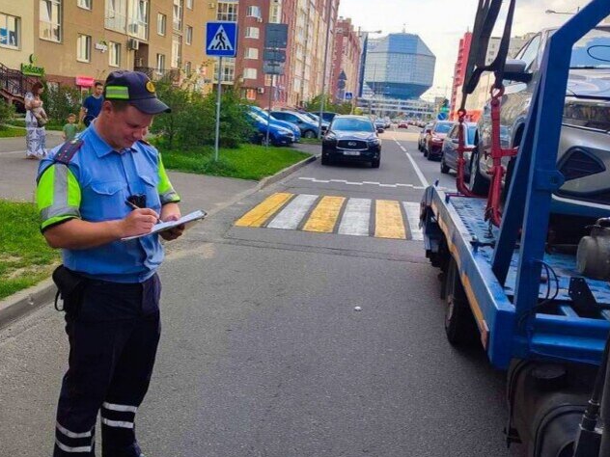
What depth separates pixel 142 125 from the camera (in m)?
3.03

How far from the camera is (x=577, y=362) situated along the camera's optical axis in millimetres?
3052

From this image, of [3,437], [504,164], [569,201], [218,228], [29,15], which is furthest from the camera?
[29,15]

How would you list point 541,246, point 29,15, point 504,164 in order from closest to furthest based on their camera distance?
point 541,246, point 504,164, point 29,15

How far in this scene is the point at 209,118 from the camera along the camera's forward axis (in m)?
19.1

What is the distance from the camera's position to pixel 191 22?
53520 millimetres

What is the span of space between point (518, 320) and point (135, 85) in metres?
1.98

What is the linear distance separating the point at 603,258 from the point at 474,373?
2.48m

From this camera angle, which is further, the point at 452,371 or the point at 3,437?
the point at 452,371

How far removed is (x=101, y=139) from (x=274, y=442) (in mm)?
1931

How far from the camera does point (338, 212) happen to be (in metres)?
12.6

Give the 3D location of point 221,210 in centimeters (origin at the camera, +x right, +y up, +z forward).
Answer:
(-143, 31, 1177)

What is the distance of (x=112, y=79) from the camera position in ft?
9.87

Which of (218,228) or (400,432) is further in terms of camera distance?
(218,228)

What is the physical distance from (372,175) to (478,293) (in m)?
16.8

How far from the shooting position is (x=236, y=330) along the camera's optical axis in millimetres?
5710

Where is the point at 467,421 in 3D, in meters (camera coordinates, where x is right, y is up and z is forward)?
(1.00, -1.19, 4.29)

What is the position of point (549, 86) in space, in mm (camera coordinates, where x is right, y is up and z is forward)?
(1006, 587, 2896)

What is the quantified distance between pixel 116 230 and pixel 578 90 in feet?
11.0

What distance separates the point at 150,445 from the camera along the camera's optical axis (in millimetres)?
3719

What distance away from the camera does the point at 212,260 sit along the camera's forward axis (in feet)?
26.9

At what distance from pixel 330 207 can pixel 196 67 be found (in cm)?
4594
